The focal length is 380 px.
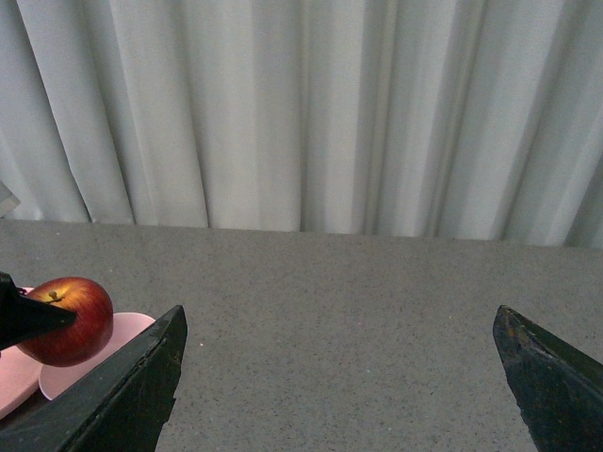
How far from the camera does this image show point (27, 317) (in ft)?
0.936

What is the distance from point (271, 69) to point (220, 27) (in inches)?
3.62

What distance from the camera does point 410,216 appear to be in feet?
2.293

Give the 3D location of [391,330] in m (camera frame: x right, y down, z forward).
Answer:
(0.117, 0.131, 0.490)

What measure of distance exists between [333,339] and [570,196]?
1.622 ft

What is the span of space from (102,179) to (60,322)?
1.399 feet

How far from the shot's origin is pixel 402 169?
66.7 cm

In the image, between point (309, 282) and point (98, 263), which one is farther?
point (98, 263)

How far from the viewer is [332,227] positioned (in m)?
0.725

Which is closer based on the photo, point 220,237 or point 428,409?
point 428,409

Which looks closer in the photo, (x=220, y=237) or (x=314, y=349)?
(x=314, y=349)

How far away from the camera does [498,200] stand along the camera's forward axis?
0.668 metres

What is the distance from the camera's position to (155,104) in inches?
22.99

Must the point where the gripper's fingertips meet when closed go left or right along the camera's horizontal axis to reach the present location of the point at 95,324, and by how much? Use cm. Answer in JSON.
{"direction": "left", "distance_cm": 19.2}

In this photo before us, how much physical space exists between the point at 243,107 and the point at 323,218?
0.255 metres

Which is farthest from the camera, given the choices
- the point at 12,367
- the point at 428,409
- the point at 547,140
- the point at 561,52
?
the point at 547,140

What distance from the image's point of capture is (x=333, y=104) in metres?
0.599

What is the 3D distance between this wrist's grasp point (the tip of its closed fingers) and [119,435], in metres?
0.055

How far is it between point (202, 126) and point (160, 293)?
28.2cm

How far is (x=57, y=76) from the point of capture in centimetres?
55.9

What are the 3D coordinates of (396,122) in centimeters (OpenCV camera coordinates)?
(16.0, -18.4, 63.9)

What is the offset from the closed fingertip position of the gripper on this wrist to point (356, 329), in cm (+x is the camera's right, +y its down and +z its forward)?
(6.4, 10.7, 39.2)

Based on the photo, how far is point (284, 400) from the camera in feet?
1.314

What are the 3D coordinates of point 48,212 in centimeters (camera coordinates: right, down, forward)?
(-49.2, -3.6, 72.1)

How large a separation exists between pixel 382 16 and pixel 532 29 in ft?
0.698

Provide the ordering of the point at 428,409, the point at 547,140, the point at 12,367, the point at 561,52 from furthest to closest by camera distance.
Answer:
1. the point at 547,140
2. the point at 561,52
3. the point at 12,367
4. the point at 428,409

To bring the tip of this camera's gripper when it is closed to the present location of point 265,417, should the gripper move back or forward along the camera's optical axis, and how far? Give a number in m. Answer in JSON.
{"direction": "forward", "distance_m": 0.283}
